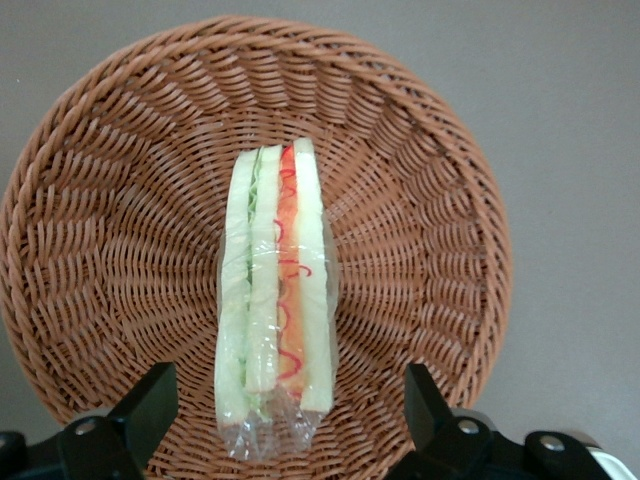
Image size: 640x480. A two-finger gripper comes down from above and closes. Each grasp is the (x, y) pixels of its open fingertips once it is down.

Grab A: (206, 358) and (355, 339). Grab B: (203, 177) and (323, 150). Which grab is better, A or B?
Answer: A

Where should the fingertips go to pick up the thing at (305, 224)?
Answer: [[181, 311], [372, 285]]

